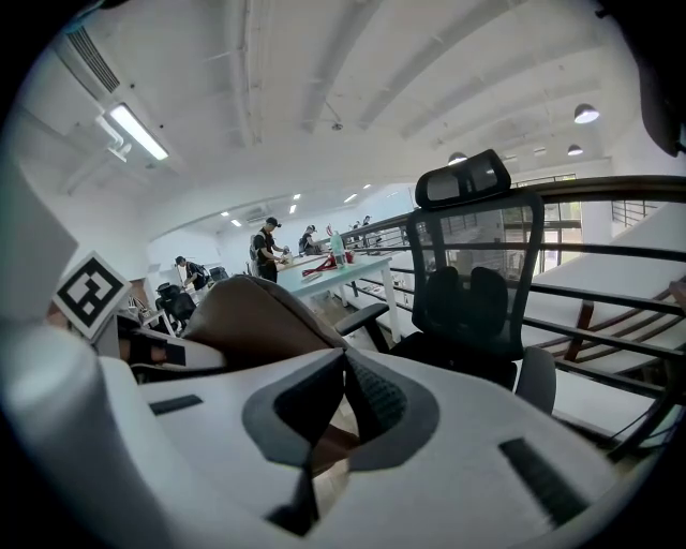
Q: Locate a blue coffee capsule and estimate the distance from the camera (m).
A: The camera can't see the blue coffee capsule from here.
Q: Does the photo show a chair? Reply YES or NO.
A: YES
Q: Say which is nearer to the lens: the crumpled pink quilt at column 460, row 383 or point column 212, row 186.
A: I can't see the crumpled pink quilt here.
